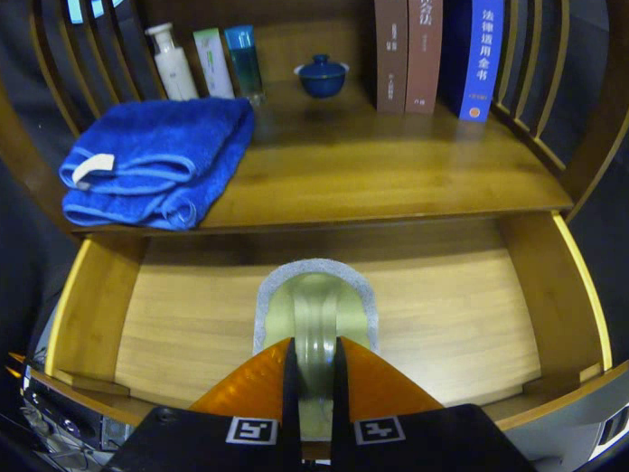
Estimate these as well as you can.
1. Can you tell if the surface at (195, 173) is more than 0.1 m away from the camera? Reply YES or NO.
YES
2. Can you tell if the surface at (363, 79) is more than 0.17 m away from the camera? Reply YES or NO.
YES
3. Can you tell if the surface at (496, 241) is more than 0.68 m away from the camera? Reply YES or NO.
NO
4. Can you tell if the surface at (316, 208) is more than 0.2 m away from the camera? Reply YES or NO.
YES
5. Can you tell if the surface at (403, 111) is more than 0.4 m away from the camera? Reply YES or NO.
NO
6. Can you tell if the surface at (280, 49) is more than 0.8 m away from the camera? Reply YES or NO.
NO
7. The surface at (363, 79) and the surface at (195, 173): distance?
~0.355 m
